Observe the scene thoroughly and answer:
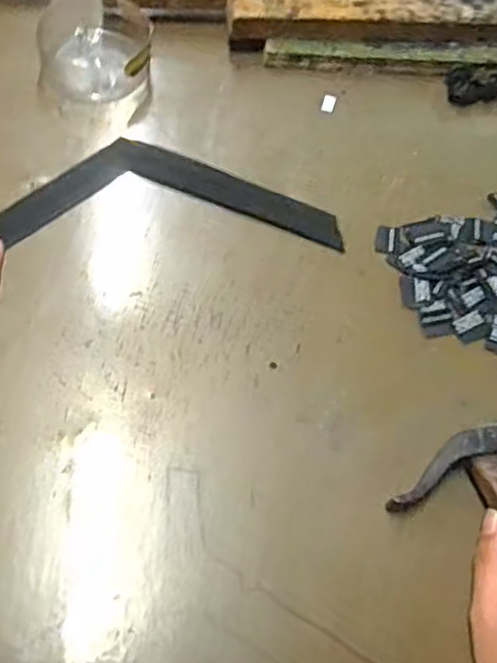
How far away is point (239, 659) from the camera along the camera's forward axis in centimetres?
38.0

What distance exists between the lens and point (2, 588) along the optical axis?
0.38 m

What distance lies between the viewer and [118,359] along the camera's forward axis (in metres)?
0.44

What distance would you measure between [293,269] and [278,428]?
0.12 metres

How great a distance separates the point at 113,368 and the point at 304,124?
0.28 m

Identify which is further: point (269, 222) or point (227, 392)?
point (269, 222)

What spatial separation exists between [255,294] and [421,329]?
0.400 feet

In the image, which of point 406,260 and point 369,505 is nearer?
point 369,505

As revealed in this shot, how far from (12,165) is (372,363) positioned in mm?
319

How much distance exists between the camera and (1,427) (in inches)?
16.14

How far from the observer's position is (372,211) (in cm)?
53.2

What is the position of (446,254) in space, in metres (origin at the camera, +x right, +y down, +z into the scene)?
(0.148, -0.060, 0.512)

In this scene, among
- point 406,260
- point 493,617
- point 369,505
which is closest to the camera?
point 493,617

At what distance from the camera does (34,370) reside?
1.410 ft

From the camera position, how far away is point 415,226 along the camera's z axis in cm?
52.7

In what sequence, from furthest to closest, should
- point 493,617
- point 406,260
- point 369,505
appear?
point 406,260, point 369,505, point 493,617

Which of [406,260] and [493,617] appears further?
[406,260]

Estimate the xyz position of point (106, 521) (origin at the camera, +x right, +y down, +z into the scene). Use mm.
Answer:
(-87, 114, 400)

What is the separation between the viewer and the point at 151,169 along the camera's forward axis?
20.64 inches

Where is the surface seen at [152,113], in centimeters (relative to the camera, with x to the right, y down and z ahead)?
(-8.3, -19.0, 54.8)

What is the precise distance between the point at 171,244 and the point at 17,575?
0.25 metres

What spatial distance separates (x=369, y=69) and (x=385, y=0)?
0.203ft

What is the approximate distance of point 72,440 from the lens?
415 mm
